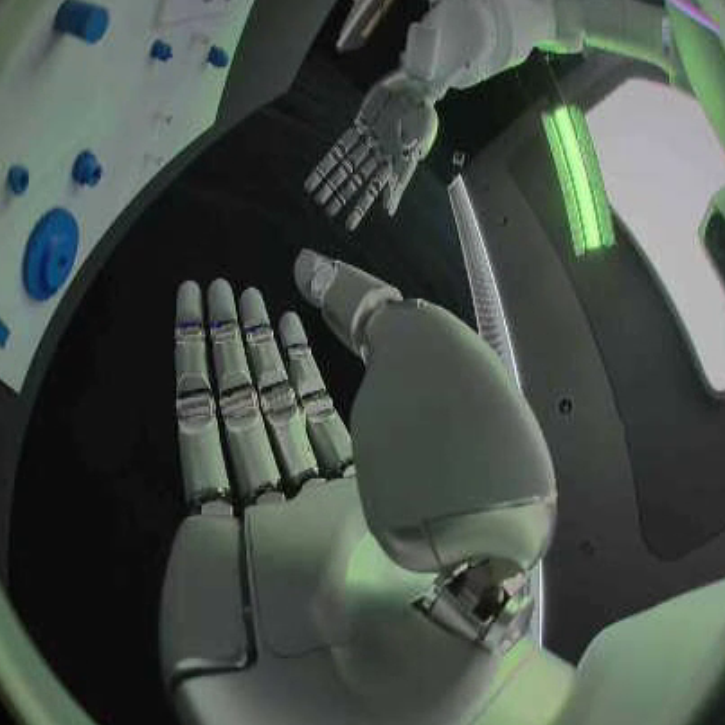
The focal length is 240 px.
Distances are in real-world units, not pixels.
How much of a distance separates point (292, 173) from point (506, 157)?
7.740 ft

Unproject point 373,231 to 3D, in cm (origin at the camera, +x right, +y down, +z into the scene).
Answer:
(5.3, -52.4, 113.2)

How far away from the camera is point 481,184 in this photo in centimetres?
218.5

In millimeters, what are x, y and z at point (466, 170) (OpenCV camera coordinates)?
(1312, -1910, 2463)

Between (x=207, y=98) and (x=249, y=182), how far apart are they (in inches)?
21.80

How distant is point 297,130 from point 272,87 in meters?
0.695

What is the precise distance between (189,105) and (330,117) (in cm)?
140.1

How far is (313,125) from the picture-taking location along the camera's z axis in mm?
1051

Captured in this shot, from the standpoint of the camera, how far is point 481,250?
6.459 feet

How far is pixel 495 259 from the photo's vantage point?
1.816m

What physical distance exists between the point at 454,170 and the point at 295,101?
7.471 feet

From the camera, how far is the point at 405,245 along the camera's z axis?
1332mm

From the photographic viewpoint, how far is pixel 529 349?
53.98 inches

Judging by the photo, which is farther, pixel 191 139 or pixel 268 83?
pixel 268 83

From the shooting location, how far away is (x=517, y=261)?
1618 millimetres

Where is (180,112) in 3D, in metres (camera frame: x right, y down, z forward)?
(-0.217, -0.227, 0.173)

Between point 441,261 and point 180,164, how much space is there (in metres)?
1.692

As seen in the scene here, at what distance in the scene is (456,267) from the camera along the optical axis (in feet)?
6.119

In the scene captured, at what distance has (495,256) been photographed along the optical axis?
1.826m
